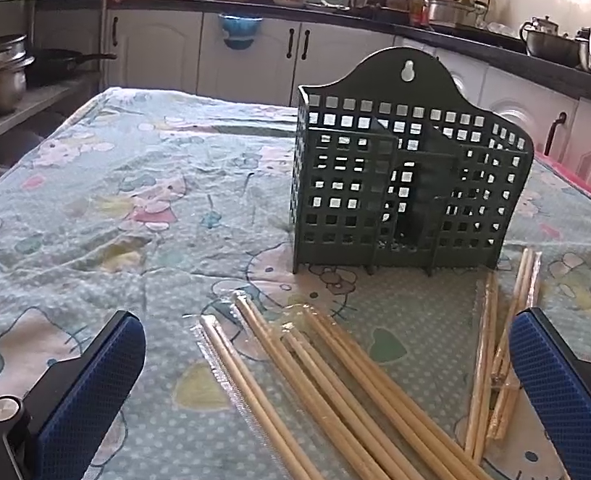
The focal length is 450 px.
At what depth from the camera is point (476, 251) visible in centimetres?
34.6

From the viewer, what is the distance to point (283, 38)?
1.706 meters

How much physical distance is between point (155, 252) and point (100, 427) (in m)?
0.246

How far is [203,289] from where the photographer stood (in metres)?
0.293

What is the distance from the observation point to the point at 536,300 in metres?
0.318

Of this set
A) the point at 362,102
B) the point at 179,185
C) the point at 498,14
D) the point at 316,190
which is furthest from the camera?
the point at 498,14

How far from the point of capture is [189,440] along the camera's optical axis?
18.9 cm

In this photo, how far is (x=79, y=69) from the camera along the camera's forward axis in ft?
5.119

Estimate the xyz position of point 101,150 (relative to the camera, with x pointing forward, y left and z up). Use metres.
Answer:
(0.485, 0.230, 0.101)

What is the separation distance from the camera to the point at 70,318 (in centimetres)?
24.4

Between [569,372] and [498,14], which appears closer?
[569,372]

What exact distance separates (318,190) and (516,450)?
20.8 centimetres

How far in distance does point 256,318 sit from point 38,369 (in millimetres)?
134

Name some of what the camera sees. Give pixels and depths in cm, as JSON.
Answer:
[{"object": "table", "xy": [17, 273], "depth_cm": 27.2}, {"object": "green basket", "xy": [405, 179], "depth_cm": 32.1}]

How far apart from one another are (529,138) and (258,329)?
24.2 cm

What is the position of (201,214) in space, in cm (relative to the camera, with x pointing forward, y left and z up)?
(38.3, 8.2, 2.1)

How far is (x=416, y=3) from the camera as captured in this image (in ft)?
6.583

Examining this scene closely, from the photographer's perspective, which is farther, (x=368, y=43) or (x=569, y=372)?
(x=368, y=43)
